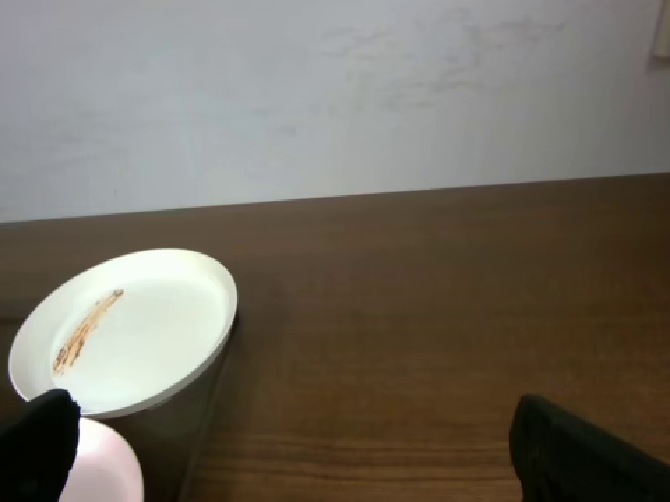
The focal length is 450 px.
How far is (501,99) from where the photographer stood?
55.8 cm

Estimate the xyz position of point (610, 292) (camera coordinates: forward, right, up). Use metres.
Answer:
(0.400, 0.229, -0.034)

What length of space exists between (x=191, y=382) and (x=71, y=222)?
0.43 m

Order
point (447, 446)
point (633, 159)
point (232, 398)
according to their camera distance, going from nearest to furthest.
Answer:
1. point (447, 446)
2. point (232, 398)
3. point (633, 159)

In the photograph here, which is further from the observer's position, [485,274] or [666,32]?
[666,32]

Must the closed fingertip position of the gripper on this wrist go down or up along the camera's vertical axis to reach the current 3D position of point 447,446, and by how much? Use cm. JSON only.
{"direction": "down", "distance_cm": 8.4}

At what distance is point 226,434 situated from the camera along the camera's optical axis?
296mm

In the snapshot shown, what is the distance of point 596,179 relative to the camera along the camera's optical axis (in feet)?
1.96

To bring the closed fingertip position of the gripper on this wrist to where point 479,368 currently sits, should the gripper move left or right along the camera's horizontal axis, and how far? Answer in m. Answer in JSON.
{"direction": "right", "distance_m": 0.111}

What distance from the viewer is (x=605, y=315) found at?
0.37 meters

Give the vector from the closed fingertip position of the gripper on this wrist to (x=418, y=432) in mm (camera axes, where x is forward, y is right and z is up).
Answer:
(196, 61, -80)

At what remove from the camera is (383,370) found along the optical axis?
0.34 metres

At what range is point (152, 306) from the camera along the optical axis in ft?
1.34

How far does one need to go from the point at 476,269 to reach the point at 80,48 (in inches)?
20.85

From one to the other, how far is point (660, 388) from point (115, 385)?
379 millimetres

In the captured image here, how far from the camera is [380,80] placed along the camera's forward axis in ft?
1.79

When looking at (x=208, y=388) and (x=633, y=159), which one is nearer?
(x=208, y=388)

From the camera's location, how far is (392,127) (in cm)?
57.5

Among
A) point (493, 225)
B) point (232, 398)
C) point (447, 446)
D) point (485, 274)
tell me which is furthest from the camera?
point (493, 225)

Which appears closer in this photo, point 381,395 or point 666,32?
point 381,395

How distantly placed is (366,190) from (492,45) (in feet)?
0.73

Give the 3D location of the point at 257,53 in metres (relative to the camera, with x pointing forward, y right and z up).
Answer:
(0.532, -0.093, 0.236)

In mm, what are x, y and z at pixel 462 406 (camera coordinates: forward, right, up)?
(306, 83, -102)

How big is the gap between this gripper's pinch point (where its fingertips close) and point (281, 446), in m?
0.21

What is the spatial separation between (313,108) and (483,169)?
23.2 centimetres

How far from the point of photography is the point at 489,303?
1.306ft

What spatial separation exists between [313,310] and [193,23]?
1.213 feet
